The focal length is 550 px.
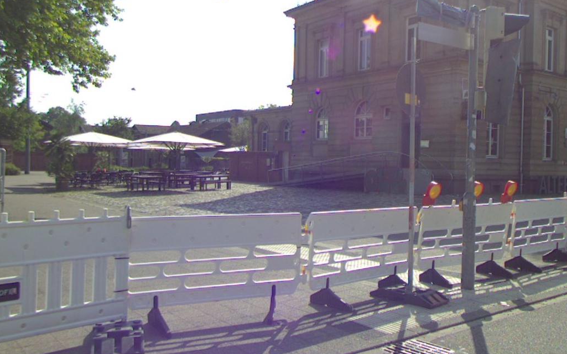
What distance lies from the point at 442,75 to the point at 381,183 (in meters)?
5.37

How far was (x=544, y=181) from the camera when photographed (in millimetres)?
26366

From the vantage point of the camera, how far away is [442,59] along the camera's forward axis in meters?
24.2

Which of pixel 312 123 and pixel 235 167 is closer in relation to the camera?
pixel 312 123

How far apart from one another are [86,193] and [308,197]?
11257 millimetres

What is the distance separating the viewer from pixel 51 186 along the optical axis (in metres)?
31.0

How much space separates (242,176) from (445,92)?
18435 mm

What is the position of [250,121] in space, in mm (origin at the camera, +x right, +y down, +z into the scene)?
(-2858, -4615, 47643)

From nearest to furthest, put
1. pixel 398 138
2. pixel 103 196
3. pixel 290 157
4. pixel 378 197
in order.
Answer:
pixel 378 197, pixel 103 196, pixel 398 138, pixel 290 157

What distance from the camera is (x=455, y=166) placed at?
24.0 meters

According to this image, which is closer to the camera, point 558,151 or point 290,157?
point 558,151

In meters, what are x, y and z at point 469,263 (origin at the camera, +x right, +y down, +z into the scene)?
(2.91, 1.30, 8.58)

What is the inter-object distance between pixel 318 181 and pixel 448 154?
8639 mm

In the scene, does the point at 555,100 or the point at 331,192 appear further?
the point at 555,100

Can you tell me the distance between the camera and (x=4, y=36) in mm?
14763

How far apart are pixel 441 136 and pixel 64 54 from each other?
17956 mm

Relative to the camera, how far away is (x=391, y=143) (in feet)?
88.5

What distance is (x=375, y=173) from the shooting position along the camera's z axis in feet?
84.0

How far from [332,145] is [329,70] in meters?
4.11

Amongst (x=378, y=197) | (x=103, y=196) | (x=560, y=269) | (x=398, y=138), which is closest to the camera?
(x=560, y=269)

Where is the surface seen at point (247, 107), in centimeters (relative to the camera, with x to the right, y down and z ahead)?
(-314, -578, 4768)

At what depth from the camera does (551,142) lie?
28156mm

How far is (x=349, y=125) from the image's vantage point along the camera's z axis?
29.5 m
